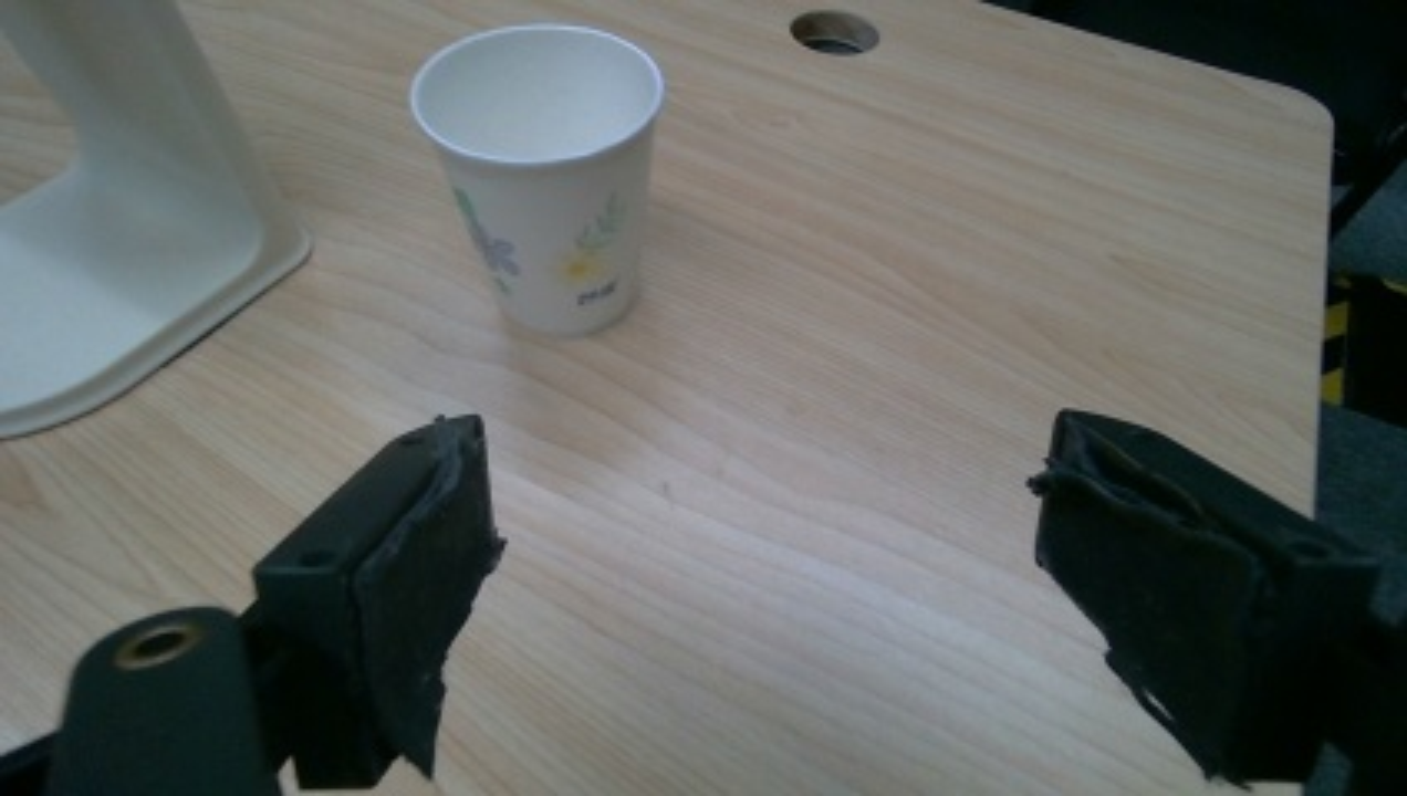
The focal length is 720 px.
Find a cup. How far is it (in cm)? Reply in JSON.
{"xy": [539, 94], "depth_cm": 23.9}
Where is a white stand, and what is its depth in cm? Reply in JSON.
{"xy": [147, 240], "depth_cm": 26.2}
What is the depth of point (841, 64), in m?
0.380
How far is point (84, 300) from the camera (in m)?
0.245
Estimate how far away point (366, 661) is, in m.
0.063
